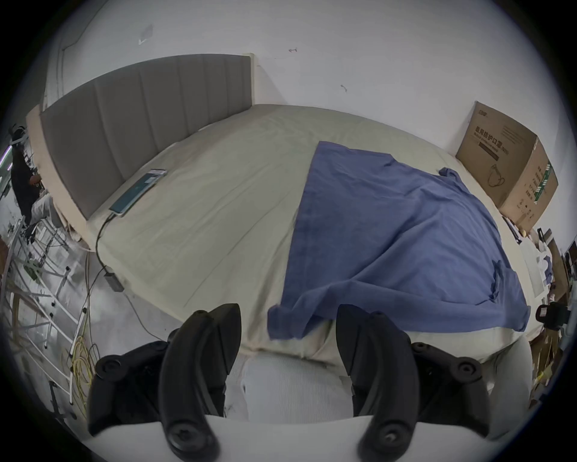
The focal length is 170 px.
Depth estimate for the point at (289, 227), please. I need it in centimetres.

Close to 24.1 centimetres.

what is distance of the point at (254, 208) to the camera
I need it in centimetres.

That's 26.4 centimetres.

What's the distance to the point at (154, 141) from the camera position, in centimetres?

The depth is 39.7 centimetres.

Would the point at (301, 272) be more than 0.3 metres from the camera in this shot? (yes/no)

No.

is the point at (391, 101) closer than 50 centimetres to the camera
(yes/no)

No.

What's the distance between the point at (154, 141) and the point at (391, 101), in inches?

48.3 inches

